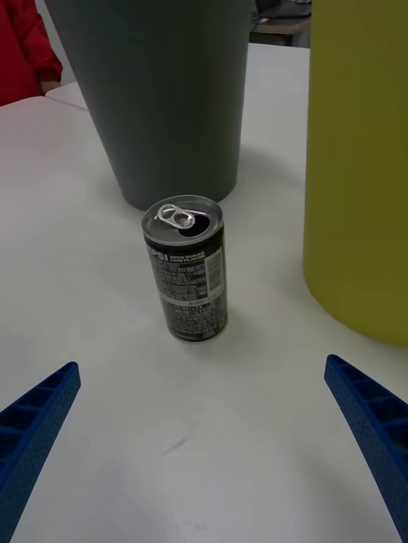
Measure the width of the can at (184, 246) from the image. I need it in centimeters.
4.7

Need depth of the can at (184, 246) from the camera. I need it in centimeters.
19.7

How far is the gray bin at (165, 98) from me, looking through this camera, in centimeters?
29.9

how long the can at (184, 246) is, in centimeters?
11.1

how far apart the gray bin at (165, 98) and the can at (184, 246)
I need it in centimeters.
17.6

